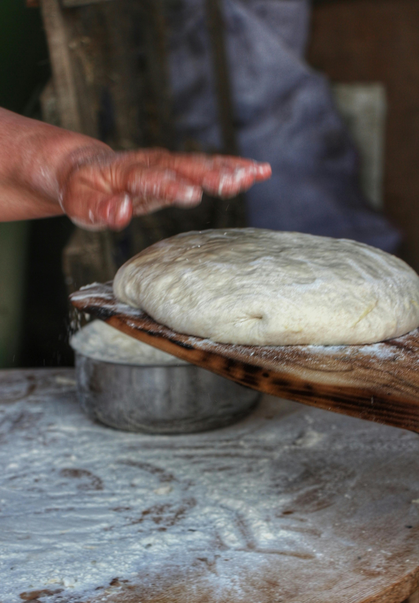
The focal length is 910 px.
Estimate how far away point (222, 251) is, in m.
0.842
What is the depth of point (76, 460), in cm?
92.2
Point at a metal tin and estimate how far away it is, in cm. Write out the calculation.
Pixel: (160, 396)
Opposite edges: (77, 389), (254, 405)
Size in the image = √((254 − 77)² + (405 − 389)²) = 178 px
Physical size ≈ 18.5 cm
Depth = focal length × physical size / size in the image = 910 × 18.5 / 178 = 94.6 cm
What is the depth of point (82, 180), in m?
0.738
